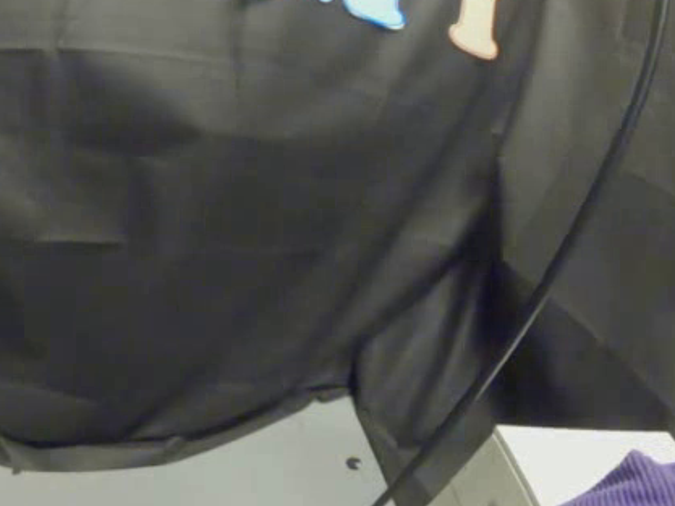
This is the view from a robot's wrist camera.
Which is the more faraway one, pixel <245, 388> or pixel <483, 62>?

pixel <245, 388>

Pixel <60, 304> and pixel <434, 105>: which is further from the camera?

pixel <434, 105>

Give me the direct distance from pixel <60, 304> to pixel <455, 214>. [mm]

774 millimeters

